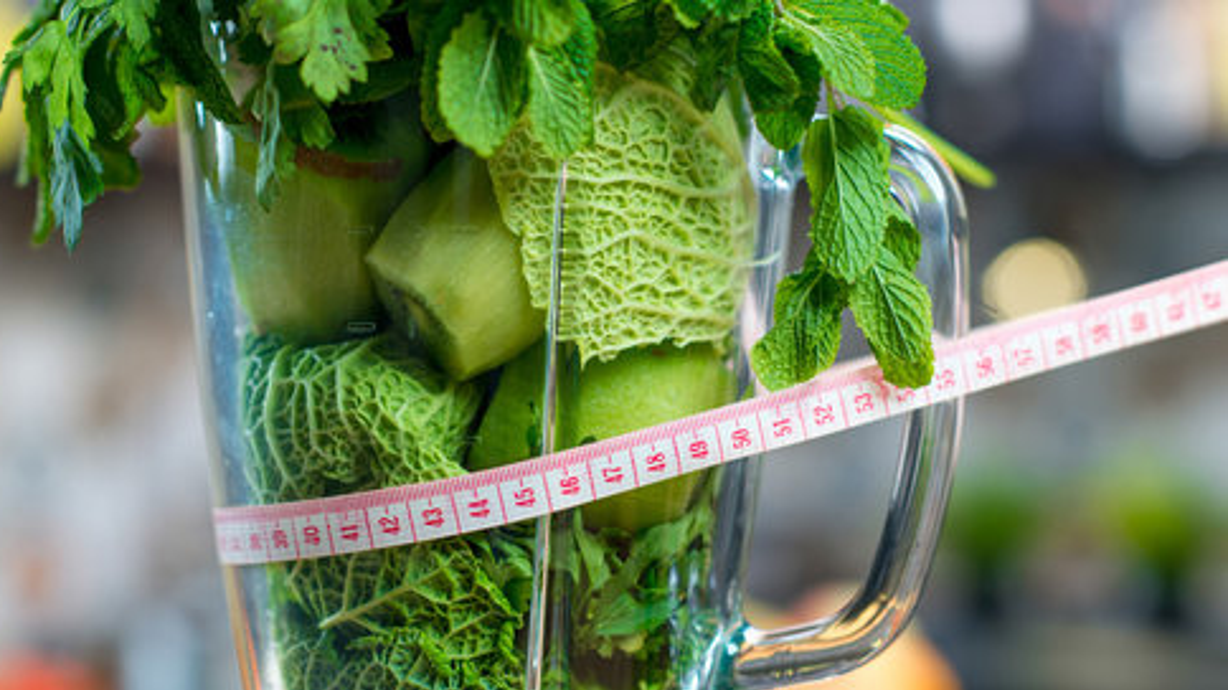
- Depth to the blender handle @ <914, 470>, please. (Unit: cm) Roughly is fine.
- approx. 55 centimeters
